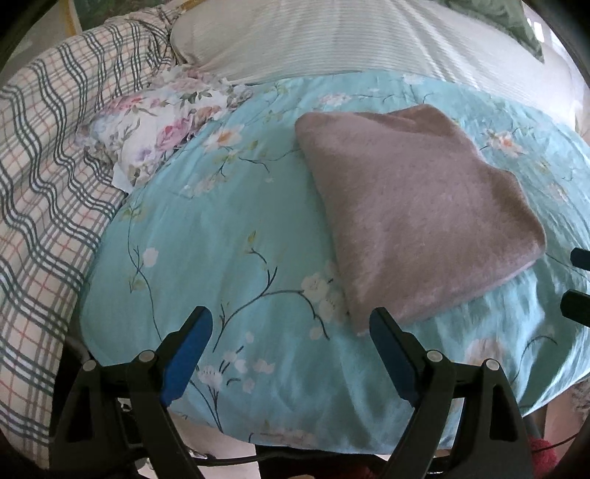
Q: If I drew a straight line from the point at x=408, y=181 to the point at x=234, y=187, how long would it be? Measure in centimetres.
A: 22 cm
Q: What's the camera's distance to the point at x=320, y=381? Measure in centimetres.
A: 14 cm
Q: Estimate how far from the lens the point at x=406, y=331 is. Measure in centimetres.
A: 15 cm
Q: In this picture, how far from the camera is the point at x=346, y=399? Measure in centimetres.
A: 13 cm
Q: Quick one: depth of the point at x=234, y=187? Measure in centimetres.
A: 31 cm
